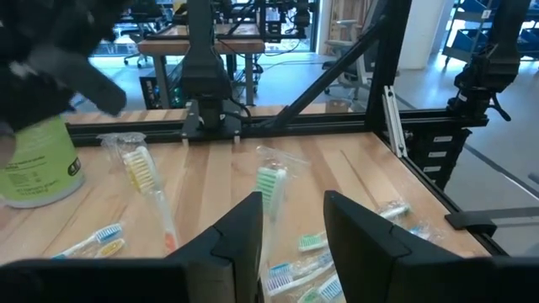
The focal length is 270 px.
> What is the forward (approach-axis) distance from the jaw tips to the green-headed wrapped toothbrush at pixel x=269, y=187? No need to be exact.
4 centimeters.
